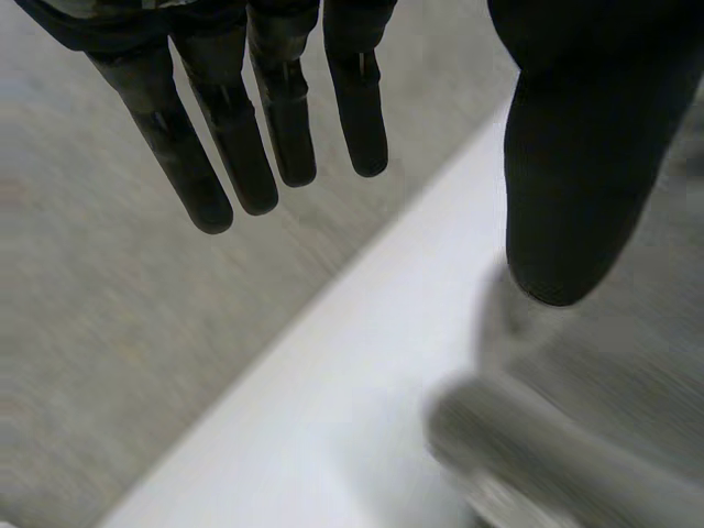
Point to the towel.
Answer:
(549, 439)

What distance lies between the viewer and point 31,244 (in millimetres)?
570

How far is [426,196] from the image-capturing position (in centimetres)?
77.2

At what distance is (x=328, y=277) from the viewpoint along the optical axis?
744 mm

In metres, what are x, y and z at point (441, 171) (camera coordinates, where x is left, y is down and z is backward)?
(-0.168, -0.184, -0.819)

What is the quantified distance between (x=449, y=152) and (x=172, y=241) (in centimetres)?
52.1

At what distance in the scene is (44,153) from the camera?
0.569 metres

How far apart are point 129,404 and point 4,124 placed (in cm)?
41.1

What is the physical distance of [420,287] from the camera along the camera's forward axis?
0.516 meters

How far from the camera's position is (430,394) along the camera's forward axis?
362 millimetres

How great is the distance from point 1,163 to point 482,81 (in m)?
0.798

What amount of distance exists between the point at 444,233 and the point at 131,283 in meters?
0.452

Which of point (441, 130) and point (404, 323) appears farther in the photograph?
point (441, 130)

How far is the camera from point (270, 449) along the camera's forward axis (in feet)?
1.526

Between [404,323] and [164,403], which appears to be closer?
[404,323]

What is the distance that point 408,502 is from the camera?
294 millimetres

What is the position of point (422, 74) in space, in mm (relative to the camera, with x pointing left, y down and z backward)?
(-128, -355, -788)

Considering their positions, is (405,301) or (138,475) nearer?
(405,301)
